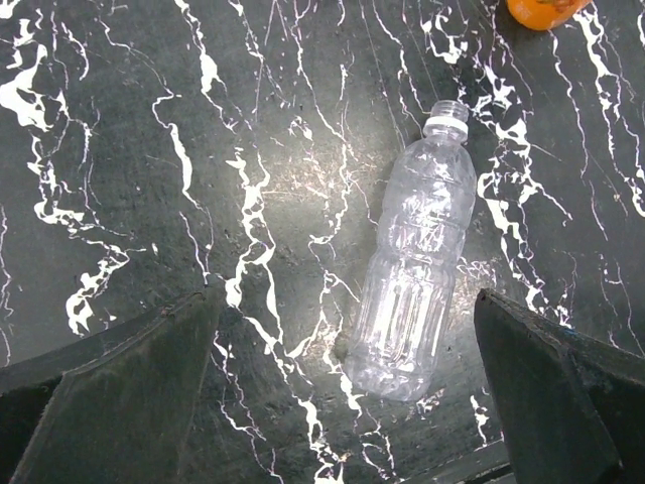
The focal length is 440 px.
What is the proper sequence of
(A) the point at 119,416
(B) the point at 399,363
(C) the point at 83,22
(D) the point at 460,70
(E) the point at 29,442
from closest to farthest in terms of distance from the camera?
1. (E) the point at 29,442
2. (A) the point at 119,416
3. (B) the point at 399,363
4. (C) the point at 83,22
5. (D) the point at 460,70

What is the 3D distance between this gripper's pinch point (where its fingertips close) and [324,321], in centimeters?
18.9

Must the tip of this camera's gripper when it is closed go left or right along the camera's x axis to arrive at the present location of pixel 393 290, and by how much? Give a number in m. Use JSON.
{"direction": "right", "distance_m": 0.040}

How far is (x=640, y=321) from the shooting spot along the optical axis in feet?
1.20

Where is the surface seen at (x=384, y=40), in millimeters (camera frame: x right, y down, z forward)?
(49, -158, 340)

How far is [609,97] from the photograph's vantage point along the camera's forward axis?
36.3cm

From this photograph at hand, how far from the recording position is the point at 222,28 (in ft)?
1.07

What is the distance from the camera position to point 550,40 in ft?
1.17

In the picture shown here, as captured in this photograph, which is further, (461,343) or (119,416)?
(461,343)

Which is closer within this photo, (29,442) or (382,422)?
(29,442)

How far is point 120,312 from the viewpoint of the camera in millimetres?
317

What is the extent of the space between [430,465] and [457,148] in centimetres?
24.9

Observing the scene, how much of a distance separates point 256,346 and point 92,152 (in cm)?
18.1

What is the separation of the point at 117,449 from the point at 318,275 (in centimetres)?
24.6

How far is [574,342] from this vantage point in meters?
0.09

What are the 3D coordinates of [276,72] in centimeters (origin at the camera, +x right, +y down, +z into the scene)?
(-3.4, -12.7, 33.1)

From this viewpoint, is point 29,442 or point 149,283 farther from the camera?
point 149,283

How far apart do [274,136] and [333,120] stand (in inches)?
1.83

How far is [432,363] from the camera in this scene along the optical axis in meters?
0.29

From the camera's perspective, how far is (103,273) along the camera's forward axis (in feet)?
1.04

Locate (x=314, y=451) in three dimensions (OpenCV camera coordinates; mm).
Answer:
(-5, 160, 332)

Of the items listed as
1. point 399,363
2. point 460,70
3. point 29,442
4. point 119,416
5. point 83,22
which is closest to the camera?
point 29,442

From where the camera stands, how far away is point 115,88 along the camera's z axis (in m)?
0.32

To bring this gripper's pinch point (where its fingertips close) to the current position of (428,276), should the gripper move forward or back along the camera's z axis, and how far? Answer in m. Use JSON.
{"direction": "forward", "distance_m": 0.133}

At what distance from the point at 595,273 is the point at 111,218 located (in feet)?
1.28

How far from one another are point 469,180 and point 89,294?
278 mm

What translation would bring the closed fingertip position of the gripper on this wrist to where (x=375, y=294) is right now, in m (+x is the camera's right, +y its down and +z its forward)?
(0.028, 0.016, 0.143)
